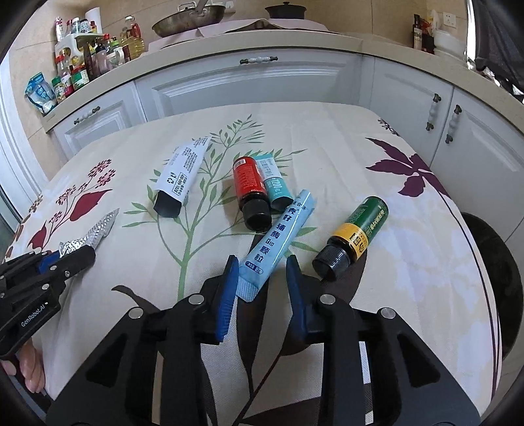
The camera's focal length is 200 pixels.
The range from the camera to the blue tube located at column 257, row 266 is 12 centimetres.
